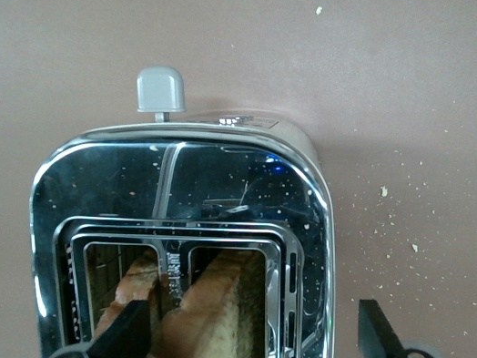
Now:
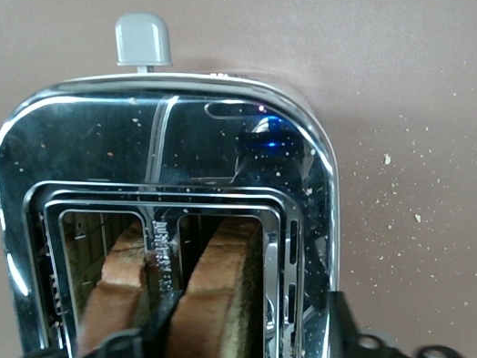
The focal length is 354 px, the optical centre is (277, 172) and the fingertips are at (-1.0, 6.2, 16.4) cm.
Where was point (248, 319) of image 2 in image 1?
[253, 342]
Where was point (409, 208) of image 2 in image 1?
[406, 238]
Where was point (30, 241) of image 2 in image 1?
[57, 270]
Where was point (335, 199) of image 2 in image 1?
[330, 233]
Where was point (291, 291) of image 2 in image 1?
[291, 318]
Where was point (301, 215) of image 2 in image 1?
[300, 248]
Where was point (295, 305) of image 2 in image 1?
[294, 331]
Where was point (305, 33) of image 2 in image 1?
[305, 75]
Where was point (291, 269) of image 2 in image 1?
[291, 297]
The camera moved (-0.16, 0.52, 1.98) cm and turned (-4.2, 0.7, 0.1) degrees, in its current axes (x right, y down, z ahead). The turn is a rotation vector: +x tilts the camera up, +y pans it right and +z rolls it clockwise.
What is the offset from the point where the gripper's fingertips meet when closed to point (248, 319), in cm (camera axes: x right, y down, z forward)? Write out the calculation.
In image 1: (253, 342)
Lens distortion: small
Without the rotation = (253, 342) rotated by (4.2, -0.7, -0.1) degrees = (250, 311)
Disparity in y = 311 − 319 = -8 px, too small to triangulate
Estimated depth ≈ 16.2 cm
Right of the camera = (x − centre x) × depth ÷ focal length = (248 − 277) × 16.2 ÷ 354 = -1.3 cm
Down from the camera = (y − centre y) × depth ÷ focal length = (319 − 172) × 16.2 ÷ 354 = 6.7 cm
Offset = (right, down, depth) − fingertips = (-1.3, 6.7, 16.2) − (-1.0, 6.2, 16.4) = (-0.3, 0.5, -0.2) cm
Would the fingertips close on that exact spot? yes
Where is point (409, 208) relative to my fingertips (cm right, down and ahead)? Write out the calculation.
In image 1: (406, 238)
Lens distortion: small
Without the rotation = (406, 238) rotated by (4.2, -0.7, -0.1) degrees = (400, 211)
Disparity in x = 400 − 409 = -9 px, too small to triangulate
Estimated depth ≈ 33.4 cm
Right of the camera = (x − centre x) × depth ÷ focal length = (409 − 277) × 33.4 ÷ 354 = 12.5 cm
Down from the camera = (y − centre y) × depth ÷ focal length = (208 − 172) × 33.4 ÷ 354 = 3.4 cm
Offset = (right, down, depth) − fingertips = (12.5, 3.4, 33.4) − (-1.0, 6.2, 16.4) = (13.5, -2.8, 17.0) cm
Would the fingertips close on that exact spot? no
